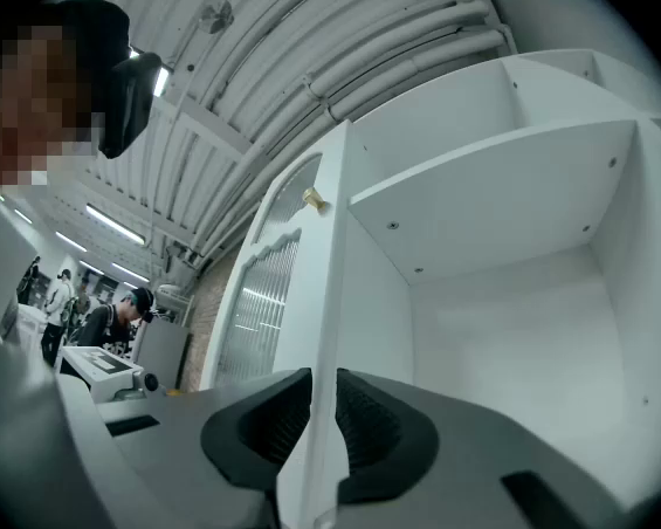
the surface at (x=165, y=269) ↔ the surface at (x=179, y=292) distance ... 1.16 meters
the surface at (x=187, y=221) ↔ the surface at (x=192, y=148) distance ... 1.28 meters
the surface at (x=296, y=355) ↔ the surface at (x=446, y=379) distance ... 0.27 meters
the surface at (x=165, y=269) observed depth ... 2.89 meters
